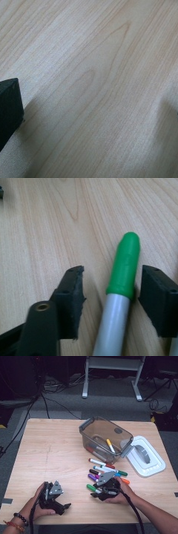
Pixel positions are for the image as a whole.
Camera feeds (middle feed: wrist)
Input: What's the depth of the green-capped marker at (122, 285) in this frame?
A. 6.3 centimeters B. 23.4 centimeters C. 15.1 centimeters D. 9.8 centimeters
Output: D
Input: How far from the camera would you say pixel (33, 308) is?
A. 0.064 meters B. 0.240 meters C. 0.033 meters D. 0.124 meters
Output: A
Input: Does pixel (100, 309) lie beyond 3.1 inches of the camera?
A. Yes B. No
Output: A
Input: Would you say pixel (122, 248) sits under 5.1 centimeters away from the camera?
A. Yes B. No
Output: B
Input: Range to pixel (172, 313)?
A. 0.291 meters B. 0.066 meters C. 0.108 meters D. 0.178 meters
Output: B
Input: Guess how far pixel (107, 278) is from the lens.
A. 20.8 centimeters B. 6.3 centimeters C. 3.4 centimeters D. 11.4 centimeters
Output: D
